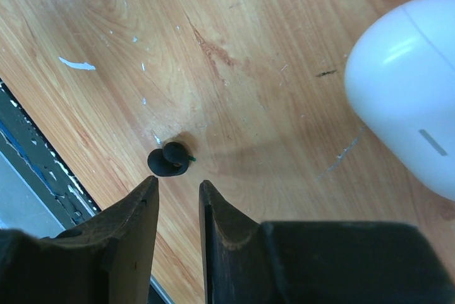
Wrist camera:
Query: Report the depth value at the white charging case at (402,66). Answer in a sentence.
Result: The camera is 2.7 inches from the white charging case at (402,66).
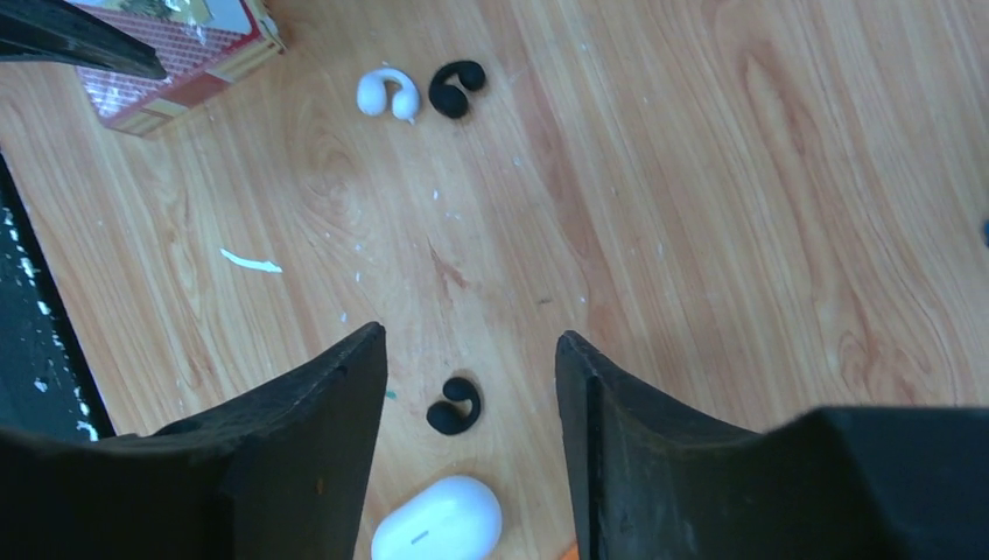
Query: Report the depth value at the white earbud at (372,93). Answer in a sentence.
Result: The camera is 8.6 inches from the white earbud at (372,93).
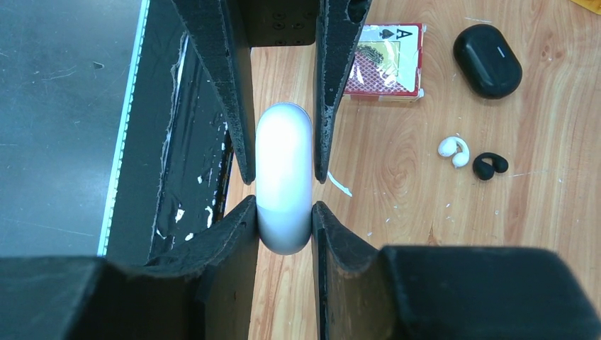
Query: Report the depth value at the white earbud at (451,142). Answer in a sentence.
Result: The camera is 10.3 inches from the white earbud at (451,142).
